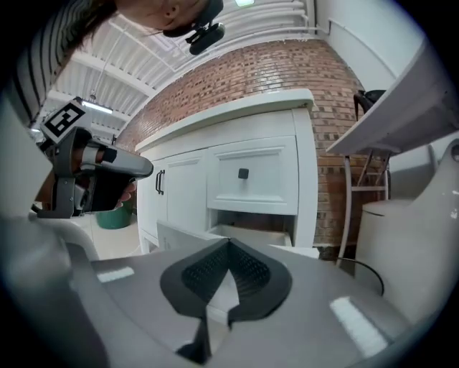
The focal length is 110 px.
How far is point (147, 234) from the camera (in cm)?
56.9
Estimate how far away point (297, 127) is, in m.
0.261
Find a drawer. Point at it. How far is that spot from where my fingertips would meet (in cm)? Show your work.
Where the fingertips would meet: pixel (223, 235), depth ~ 10.7 cm
Drawer: pixel (251, 175), depth ~ 31.9 cm
Forward = object depth - fingertip depth = 31.9 - 10.7 = 21.2 cm
Right of the fingertips ~ 7.1 cm
Down from the fingertips ~ -7.9 cm
Distance = sqrt(forward**2 + right**2 + down**2) = sqrt(21.2**2 + 7.1**2 + (-7.9)**2) = 23.7 cm
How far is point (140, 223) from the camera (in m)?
0.617
